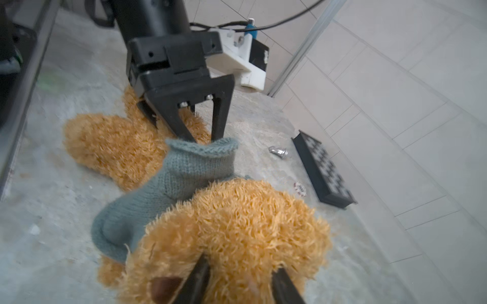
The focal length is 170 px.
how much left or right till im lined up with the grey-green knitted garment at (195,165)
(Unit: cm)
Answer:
The TCP must translate sideways to align with the grey-green knitted garment at (195,165), by 2.2 cm to the left.
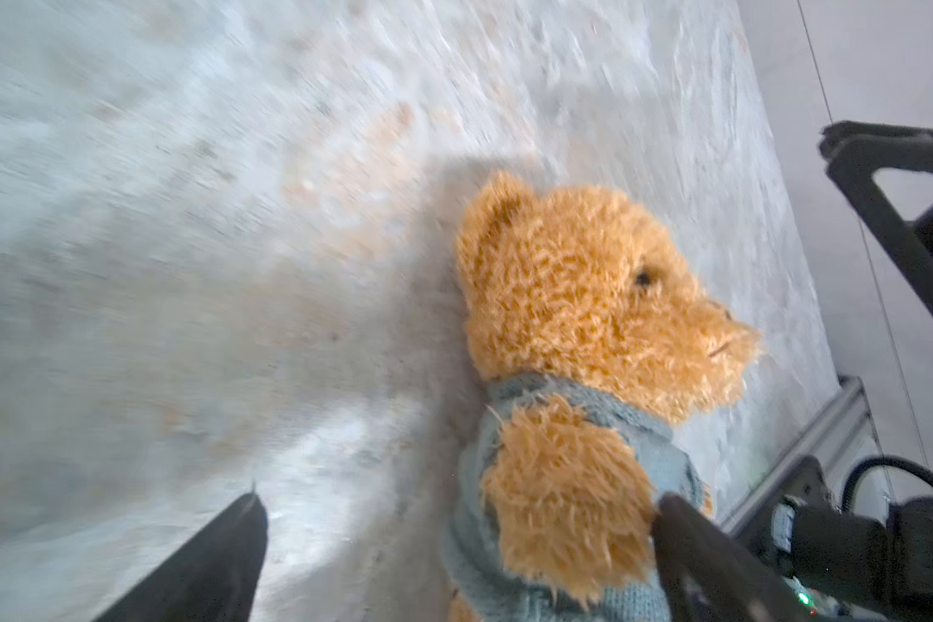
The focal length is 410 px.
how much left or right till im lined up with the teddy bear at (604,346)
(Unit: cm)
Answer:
The TCP must translate sideways to align with the teddy bear at (604,346), by 6.3 cm to the right.
